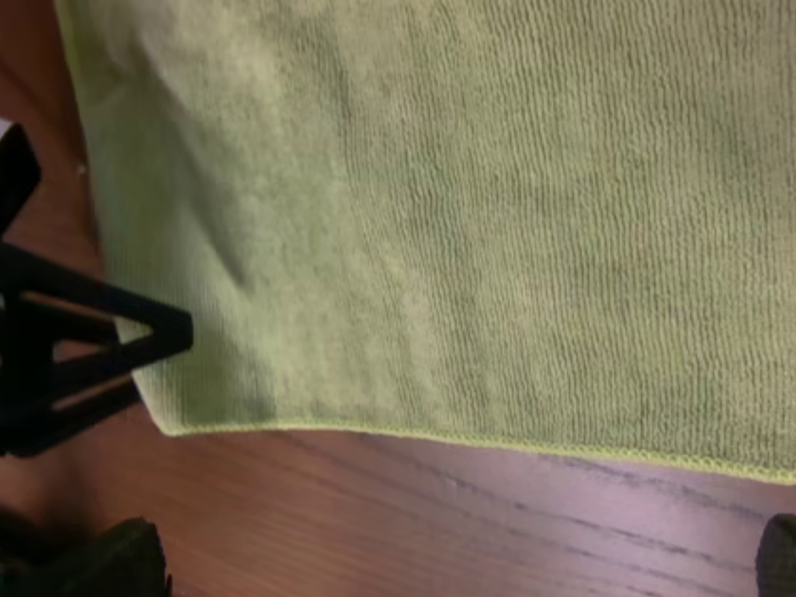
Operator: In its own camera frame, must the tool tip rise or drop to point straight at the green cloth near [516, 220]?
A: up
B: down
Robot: A: up
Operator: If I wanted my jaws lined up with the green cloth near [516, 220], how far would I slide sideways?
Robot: 1.9 cm right
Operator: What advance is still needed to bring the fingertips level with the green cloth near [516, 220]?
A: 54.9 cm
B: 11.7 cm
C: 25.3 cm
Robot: B: 11.7 cm
